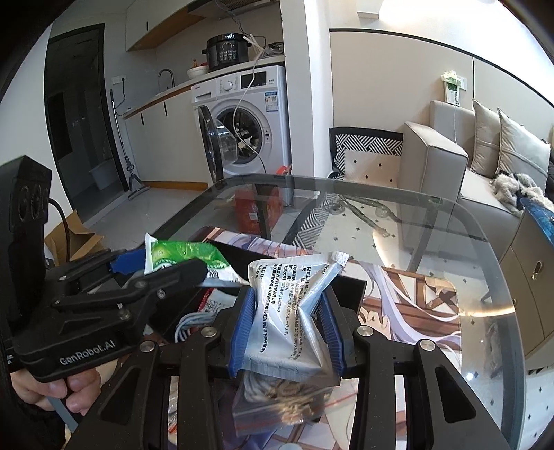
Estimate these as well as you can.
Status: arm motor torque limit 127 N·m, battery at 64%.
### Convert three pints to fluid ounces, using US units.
Three US pints are 48 US fluid ounces.

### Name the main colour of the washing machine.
White

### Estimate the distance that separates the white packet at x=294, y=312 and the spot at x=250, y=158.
Around 1.170 meters

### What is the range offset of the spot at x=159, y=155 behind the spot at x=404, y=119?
Around 0.439 meters

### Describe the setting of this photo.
It is a home interior with a glass-topped table in front and a living area and kitchen behind.

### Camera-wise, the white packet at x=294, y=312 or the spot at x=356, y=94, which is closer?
The white packet at x=294, y=312

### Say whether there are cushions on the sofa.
Yes, there are.

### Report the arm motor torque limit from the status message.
The arm motor torque limit is 127 N·m.

